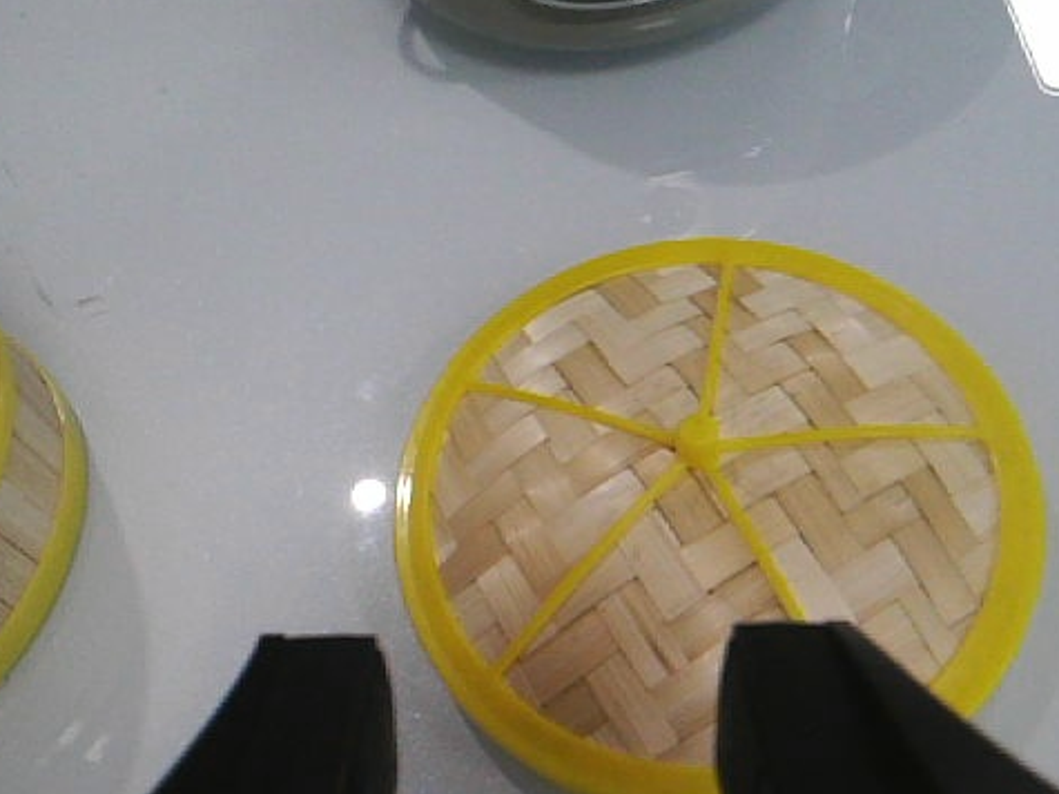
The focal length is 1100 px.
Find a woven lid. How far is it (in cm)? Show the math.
Position in the image: (698, 438)
Endpoints: (428, 646), (1000, 386)
Apparent size = sqrt((1000 - 428)**2 + (646 - 386)**2) = 628 px
Real size ~ 21.9 cm
Depth = focal length * real size / apparent size = 1100 * 21.9 / 628 = 38.4 cm
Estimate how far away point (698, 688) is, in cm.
33.9
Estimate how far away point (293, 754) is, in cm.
8.6
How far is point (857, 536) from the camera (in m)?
0.354
